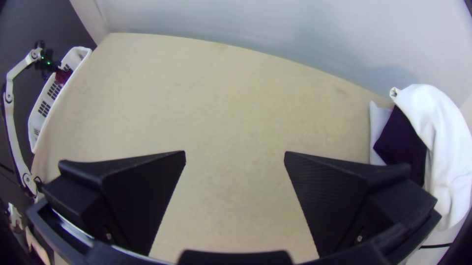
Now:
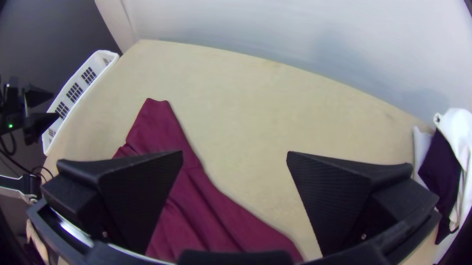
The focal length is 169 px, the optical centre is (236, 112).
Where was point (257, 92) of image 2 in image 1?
[206, 74]
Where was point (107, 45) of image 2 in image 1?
[82, 38]
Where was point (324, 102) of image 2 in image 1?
[268, 79]
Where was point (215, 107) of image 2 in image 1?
[169, 90]
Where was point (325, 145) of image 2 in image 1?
[265, 119]
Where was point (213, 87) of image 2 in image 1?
[168, 73]
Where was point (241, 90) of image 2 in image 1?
[191, 73]
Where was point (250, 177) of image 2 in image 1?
[196, 149]
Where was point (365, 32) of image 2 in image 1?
[317, 11]
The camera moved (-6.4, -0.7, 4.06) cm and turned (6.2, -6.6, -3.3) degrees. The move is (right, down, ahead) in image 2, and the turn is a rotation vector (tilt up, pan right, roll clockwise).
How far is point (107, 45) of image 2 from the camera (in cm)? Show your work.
Match in image 1: (82, 38)
Lens distortion: too large to triangulate
Depth ≈ 115.8 cm
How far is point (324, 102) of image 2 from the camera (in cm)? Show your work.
Match in image 1: (268, 79)
Lens distortion: too large to triangulate
Depth ≈ 30.0 cm
